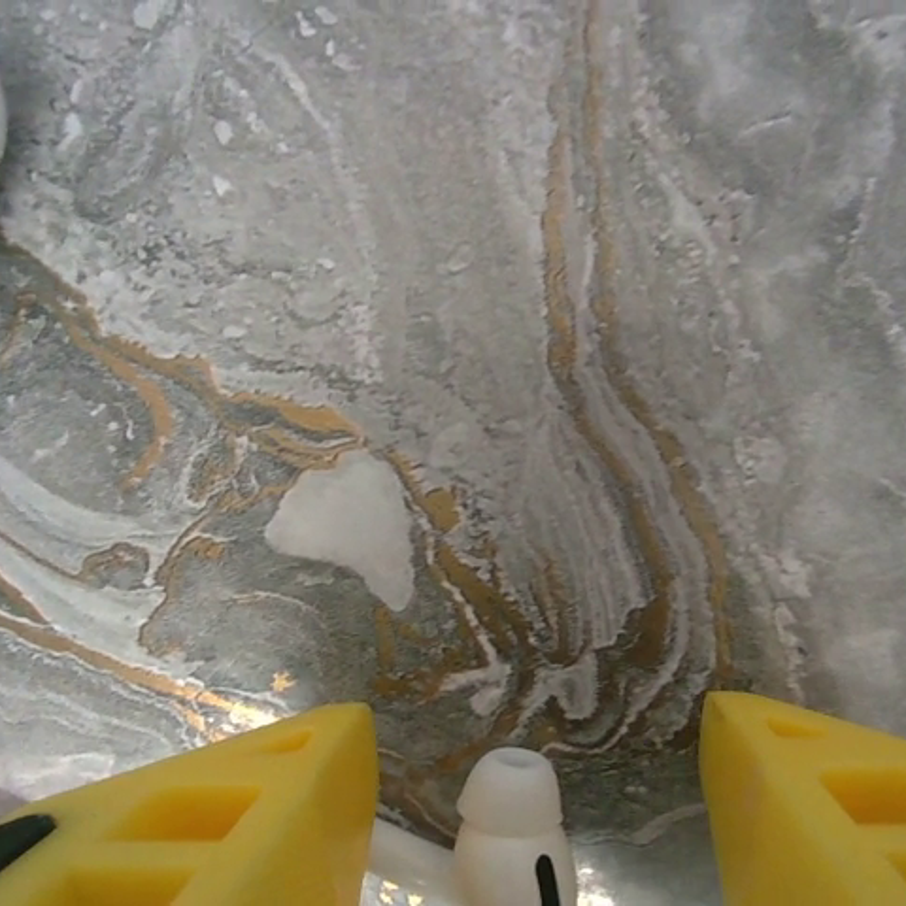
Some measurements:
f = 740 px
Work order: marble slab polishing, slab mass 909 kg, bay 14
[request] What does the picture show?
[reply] Two yellow gripper fingers sit on either side of a small white object, over a grey marbled surface with gold-brown veins.
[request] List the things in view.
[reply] two yellow gripper fingers, a white rounded object, a marbled surface
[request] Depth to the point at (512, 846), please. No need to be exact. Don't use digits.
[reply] Nine centimetres
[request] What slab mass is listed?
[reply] 909 kg
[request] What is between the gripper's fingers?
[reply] a white rounded object with a black mark
